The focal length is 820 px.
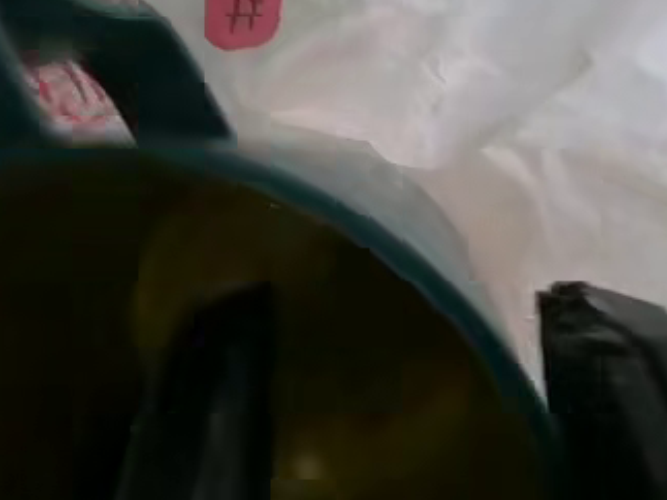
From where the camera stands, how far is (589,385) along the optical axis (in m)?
0.071

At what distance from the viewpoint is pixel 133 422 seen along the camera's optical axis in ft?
0.218

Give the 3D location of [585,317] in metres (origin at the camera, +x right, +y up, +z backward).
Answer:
(0.024, -0.006, -0.079)

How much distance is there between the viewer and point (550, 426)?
2.81 inches

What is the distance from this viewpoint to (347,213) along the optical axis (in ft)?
0.222

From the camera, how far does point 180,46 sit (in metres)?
0.119

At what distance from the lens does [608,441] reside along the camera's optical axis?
0.066 m

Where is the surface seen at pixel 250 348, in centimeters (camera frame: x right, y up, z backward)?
(-0.8, -0.9, -7.5)

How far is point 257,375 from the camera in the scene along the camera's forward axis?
0.074 meters

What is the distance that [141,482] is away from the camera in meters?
0.060

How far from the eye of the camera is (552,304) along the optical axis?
0.087m
